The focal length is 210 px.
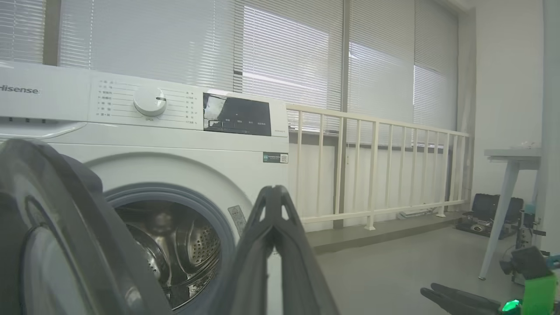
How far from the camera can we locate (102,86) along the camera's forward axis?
379mm

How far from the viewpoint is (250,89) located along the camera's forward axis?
1.529 m

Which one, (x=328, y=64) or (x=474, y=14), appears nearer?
(x=328, y=64)

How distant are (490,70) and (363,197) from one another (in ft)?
6.481

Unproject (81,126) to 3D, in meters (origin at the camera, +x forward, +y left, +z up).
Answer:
(0.364, 0.345, 0.073)

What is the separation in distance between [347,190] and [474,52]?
218.8 centimetres

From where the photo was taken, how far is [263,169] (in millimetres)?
503

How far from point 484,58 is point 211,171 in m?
3.093

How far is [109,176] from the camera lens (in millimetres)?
395

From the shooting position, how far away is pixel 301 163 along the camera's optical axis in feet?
5.225

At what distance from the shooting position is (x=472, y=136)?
2293 millimetres

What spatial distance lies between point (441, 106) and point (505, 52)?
739 millimetres

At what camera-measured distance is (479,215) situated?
2.079 metres

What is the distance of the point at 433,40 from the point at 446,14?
1.307 ft

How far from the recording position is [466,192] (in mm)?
2323

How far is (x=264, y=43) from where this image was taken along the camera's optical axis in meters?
1.557

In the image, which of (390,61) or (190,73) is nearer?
(190,73)

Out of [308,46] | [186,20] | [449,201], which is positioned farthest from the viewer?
[449,201]

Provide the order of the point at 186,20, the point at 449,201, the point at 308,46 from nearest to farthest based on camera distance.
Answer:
the point at 186,20
the point at 308,46
the point at 449,201

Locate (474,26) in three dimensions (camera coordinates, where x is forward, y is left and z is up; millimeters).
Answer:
(2237, -2096, 1547)

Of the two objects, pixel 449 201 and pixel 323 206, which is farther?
pixel 449 201

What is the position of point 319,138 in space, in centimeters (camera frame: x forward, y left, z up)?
(162.8, -28.9, 22.6)

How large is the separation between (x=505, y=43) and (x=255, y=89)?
2.553m
